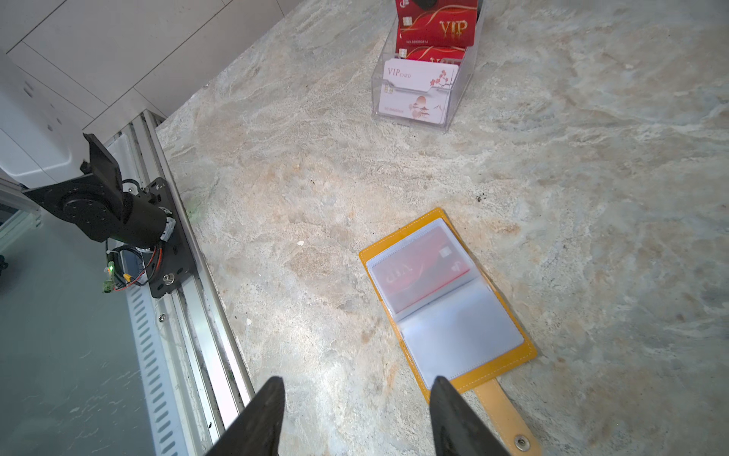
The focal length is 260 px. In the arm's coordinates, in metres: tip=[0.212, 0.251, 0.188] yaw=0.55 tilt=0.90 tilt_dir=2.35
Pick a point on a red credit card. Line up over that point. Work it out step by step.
Red credit card: pixel (429, 263)
Spot straight below the gripper: (399, 373)
Error right in the picture: about 0.040 m
Error up in the picture: about 0.098 m
Picture right, in the arm's axes = (cos(yaw), sin(yaw)) = (cos(0.55), sin(0.55)) = (0.853, 0.523)
Picture up, in the arm's axes = (-sin(yaw), cos(yaw)) = (-0.523, 0.853)
Move = error right * picture right + error up * picture up = 0.040 * (0.853, 0.523) + 0.098 * (-0.523, 0.853) = (-0.017, 0.105) m
Target = tip + move = (0.212, 0.251) + (-0.017, 0.105) = (0.195, 0.356) m
Length of the move = sqrt((-0.017)^2 + 0.105^2) = 0.106 m
Already lined up (within 0.02 m)? 0.106 >= 0.02, so no
